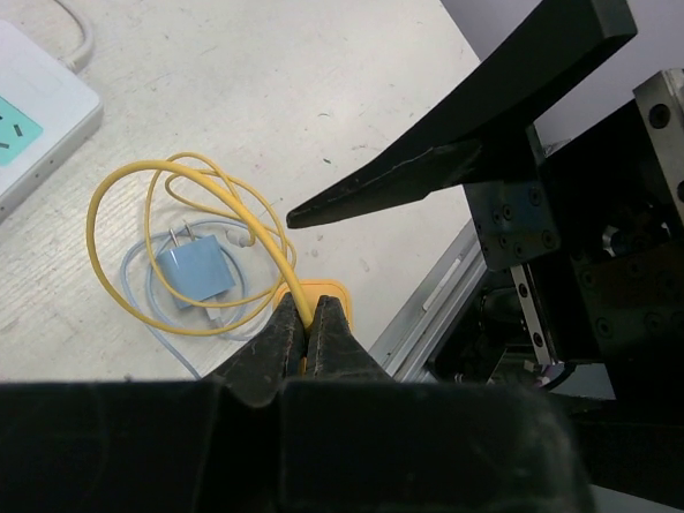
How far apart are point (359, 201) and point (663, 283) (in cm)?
9.6

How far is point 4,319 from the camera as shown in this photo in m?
0.279

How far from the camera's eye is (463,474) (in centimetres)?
3.0

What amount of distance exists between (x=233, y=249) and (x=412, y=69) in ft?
0.950

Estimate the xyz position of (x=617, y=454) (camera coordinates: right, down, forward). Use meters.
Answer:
(0.069, 0.050, 0.114)

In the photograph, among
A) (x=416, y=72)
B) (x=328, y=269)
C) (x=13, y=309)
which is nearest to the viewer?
(x=13, y=309)

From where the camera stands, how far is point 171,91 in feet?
1.166

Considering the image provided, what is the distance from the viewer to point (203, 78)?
0.371 m

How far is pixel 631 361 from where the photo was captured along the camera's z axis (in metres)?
0.129

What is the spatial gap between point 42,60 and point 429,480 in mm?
353

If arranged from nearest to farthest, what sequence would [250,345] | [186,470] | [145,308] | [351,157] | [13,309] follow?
[186,470] → [250,345] → [13,309] → [145,308] → [351,157]

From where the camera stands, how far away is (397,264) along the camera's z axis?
44.7 cm

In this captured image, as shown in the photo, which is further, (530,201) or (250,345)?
(530,201)

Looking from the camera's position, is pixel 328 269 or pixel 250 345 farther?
pixel 328 269

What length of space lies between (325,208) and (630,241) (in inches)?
3.88

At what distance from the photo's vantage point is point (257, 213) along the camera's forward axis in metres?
0.378

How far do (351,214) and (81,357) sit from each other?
0.751ft

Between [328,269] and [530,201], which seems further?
[328,269]

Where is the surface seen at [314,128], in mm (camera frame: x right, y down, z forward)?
(-26, -119, 419)

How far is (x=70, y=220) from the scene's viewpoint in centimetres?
30.7

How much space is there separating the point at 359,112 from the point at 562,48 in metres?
0.352

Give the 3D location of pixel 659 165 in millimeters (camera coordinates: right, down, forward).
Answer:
(88, -25, 127)

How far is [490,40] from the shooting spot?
1.903 feet
